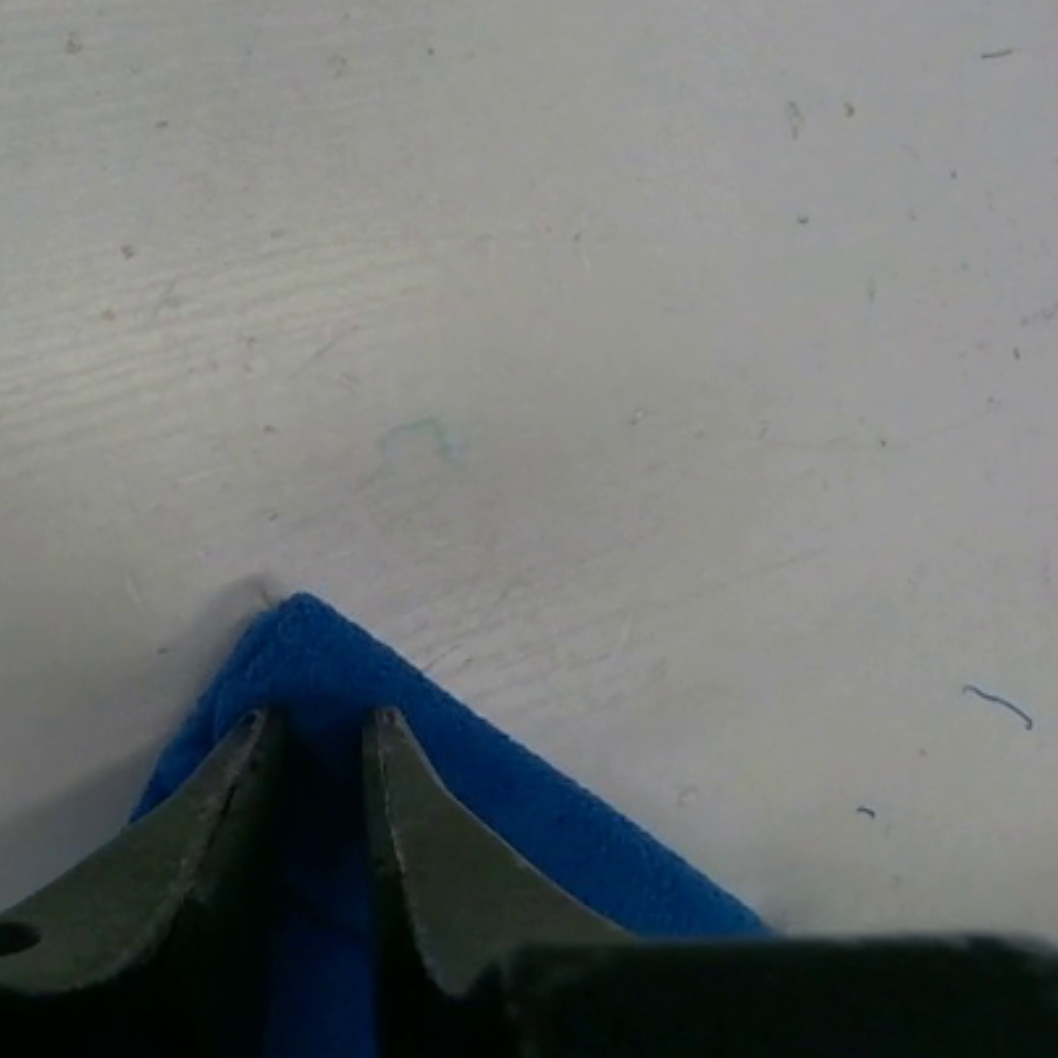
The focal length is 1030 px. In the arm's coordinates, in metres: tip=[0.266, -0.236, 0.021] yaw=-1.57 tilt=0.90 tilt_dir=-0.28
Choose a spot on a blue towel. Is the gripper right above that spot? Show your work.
Blue towel: pixel (305, 660)
Where the gripper would land: (309, 719)
Gap right in the picture ≈ 0.000 m
Gap up in the picture ≈ 0.009 m
Picture right, in the arm's axes = (cos(yaw), sin(yaw)) = (cos(-1.57), sin(-1.57)) = (0.001, -1.000)
Picture up, in the arm's axes = (-sin(yaw), cos(yaw)) = (1.000, 0.001)
Move = gap right * picture right + gap up * picture up = 0.000 * (0.001, -1.000) + 0.009 * (1.000, 0.001) = (0.009, 0.000) m
New position = tip + move = (0.266, -0.236) + (0.009, 0.000) = (0.275, -0.236) m
Length of the move = sqrt(0.009^2 + 0.000^2) = 0.009 m
Lined up (within 0.02 m)? 0.009 < 0.02, so yes
